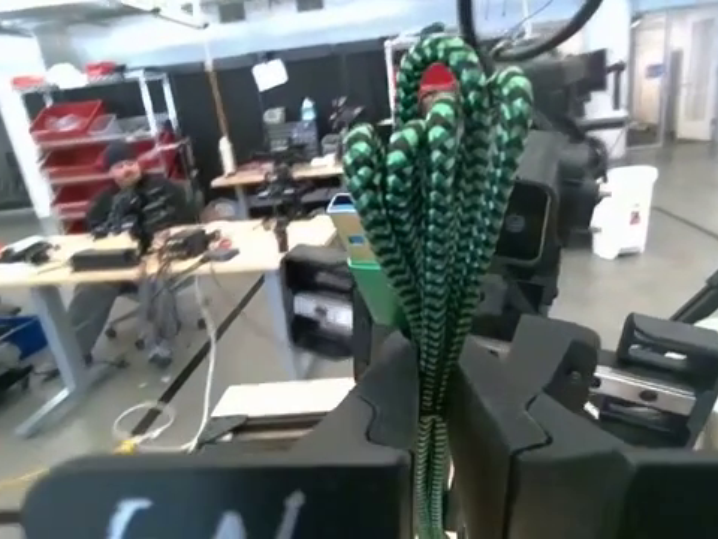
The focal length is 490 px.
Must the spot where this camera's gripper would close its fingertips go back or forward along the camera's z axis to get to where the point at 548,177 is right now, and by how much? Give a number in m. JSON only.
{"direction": "forward", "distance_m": 0.076}

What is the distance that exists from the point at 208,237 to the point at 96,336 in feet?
4.170

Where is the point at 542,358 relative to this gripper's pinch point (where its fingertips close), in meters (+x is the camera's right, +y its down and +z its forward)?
(0.048, 0.011, 0.059)

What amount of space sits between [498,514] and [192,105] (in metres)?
5.052

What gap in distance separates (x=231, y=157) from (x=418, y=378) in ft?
15.411

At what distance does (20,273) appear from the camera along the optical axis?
2.104 m

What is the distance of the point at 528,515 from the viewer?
0.177ft

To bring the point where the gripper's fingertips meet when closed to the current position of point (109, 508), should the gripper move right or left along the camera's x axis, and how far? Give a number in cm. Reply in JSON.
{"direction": "left", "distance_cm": 3.5}

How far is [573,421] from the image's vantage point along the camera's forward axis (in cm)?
6.4

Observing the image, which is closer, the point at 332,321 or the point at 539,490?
the point at 539,490

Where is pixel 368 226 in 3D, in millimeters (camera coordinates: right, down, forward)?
(2, -7, 83)

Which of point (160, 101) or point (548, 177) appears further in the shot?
point (160, 101)

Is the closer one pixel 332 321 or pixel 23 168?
pixel 332 321

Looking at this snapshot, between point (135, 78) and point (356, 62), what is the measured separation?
203.7cm

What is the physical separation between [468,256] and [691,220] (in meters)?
4.721

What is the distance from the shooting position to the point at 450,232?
3.24 inches

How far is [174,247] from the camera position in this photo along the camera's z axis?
200.1 centimetres

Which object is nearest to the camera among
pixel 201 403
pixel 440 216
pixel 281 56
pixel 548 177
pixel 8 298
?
pixel 440 216

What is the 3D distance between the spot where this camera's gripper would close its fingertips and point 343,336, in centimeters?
12.2

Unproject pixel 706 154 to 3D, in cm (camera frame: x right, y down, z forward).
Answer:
(353.1, -116.3, 467.7)

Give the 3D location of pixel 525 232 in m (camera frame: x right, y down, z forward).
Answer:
(0.070, -0.015, 0.200)

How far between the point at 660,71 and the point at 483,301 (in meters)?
5.456

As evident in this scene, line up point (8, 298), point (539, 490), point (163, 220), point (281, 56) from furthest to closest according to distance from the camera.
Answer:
point (281, 56) > point (8, 298) > point (163, 220) > point (539, 490)

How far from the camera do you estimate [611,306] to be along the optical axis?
283.9 cm

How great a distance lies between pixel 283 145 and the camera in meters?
4.400

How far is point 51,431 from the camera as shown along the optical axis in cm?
237.3

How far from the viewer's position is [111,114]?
4639 millimetres
